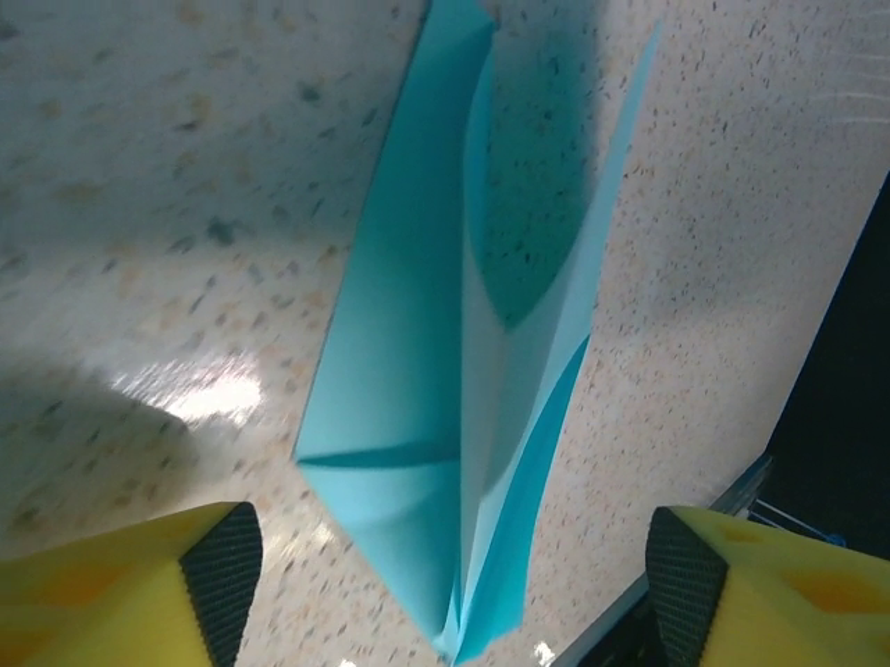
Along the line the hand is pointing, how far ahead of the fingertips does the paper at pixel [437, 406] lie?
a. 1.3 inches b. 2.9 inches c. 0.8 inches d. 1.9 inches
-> d
